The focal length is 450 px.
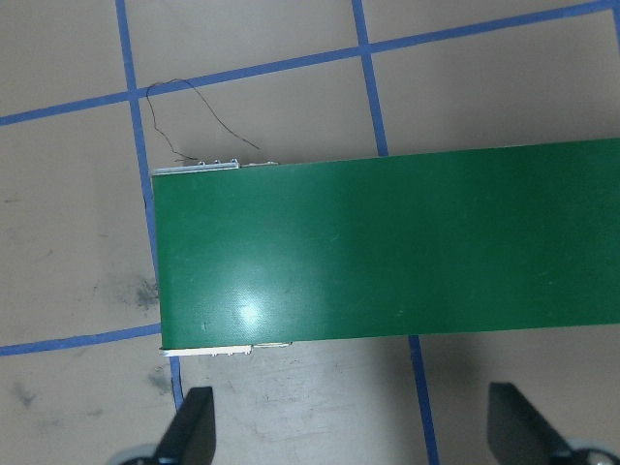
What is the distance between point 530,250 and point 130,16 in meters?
0.45

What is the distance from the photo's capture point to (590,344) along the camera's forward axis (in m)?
0.43

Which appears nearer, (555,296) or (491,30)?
(555,296)

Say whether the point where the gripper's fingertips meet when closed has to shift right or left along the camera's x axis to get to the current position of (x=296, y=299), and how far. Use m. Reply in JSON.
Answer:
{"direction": "left", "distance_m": 0.027}

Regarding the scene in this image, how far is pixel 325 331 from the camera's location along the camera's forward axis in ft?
1.25

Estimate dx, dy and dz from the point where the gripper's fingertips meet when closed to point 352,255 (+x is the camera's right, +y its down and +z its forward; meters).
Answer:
(0.021, -0.038, 0.223)

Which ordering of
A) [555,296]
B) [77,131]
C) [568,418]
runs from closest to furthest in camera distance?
[555,296], [568,418], [77,131]

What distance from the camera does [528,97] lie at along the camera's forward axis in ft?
1.43

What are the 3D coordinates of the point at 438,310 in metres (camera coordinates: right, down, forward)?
(0.105, 0.067, 0.379)

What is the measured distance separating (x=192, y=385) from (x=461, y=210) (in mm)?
312

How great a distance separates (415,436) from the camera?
1.434 feet

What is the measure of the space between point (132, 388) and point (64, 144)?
264mm

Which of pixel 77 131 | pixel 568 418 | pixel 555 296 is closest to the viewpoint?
pixel 555 296

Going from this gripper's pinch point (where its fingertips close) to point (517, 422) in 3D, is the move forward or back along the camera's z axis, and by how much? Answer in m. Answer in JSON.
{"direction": "back", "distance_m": 0.037}

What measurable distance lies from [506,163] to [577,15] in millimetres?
189

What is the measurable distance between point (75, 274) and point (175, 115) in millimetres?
195

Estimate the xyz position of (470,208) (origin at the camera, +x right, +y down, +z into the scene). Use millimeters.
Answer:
(133, -20, 381)

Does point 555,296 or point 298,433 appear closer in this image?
point 555,296

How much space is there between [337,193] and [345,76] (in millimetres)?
140

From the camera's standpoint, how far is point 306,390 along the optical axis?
44.6 cm

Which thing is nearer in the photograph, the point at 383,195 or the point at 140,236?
the point at 383,195

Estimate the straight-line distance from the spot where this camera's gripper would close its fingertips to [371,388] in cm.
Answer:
30.0

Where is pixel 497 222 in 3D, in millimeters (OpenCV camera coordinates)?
(155, -8, 379)

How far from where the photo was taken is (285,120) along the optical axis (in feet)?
1.49

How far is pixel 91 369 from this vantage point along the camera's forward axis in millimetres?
462

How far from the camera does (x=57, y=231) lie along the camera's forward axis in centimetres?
46.7

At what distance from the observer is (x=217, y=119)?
0.46 meters
